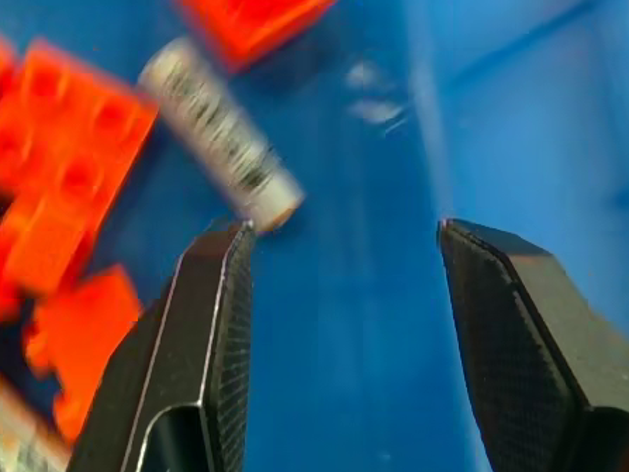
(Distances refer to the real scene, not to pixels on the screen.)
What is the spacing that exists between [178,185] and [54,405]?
0.193 ft

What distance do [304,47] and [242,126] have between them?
3.4cm

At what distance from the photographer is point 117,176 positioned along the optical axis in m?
0.123

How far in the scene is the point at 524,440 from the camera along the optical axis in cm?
7.3

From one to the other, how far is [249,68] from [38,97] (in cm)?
5.7

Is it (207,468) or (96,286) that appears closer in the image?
(207,468)

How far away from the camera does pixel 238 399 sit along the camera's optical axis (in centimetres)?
7.5

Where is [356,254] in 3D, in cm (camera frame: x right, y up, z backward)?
(1.1, -0.5, -15.3)

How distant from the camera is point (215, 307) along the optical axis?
7.0 centimetres

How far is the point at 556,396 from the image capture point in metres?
0.065

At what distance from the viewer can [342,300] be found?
149 mm

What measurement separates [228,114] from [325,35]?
0.042 metres

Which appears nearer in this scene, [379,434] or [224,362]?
[224,362]

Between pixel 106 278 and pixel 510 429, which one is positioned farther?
pixel 106 278

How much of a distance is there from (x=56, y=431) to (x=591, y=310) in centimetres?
10.7

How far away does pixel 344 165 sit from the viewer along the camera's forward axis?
6.13 inches

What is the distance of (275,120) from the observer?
151 millimetres

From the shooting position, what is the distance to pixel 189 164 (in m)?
0.141

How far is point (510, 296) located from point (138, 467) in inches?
1.91

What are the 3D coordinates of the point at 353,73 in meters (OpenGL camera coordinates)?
(0.011, 0.047, -0.159)

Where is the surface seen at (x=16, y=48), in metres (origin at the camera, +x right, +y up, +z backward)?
(-0.074, 0.046, -0.129)
